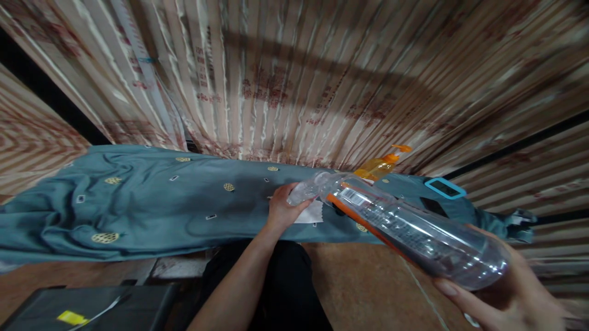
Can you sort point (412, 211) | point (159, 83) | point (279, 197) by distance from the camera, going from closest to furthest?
point (412, 211), point (279, 197), point (159, 83)

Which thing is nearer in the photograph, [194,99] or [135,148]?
[135,148]

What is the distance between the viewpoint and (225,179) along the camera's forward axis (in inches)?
18.84

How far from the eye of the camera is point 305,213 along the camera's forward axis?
17.78 inches

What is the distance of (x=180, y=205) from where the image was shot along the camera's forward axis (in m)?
0.378

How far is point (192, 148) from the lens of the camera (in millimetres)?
1045

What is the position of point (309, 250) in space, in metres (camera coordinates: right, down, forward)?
(0.099, 0.554, 0.758)

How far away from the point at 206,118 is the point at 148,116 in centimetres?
29.7

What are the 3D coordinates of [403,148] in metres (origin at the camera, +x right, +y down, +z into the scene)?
(0.308, -0.075, 0.399)

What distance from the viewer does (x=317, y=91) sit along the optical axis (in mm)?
740

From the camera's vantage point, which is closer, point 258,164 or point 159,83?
point 258,164

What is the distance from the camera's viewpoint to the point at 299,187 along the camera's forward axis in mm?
363

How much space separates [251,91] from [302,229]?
2.655ft

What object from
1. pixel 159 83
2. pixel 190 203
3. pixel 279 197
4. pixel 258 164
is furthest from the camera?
pixel 159 83

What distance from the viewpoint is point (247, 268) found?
23.9cm

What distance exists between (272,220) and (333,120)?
0.864 m

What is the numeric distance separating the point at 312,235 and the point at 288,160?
0.697 meters

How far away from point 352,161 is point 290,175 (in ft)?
2.376

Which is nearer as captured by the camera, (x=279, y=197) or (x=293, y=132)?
(x=279, y=197)

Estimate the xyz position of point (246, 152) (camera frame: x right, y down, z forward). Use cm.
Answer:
(-29.0, -15.1, 98.5)

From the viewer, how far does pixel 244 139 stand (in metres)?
0.935

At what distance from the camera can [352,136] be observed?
2.961ft

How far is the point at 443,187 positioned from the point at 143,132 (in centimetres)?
175.4
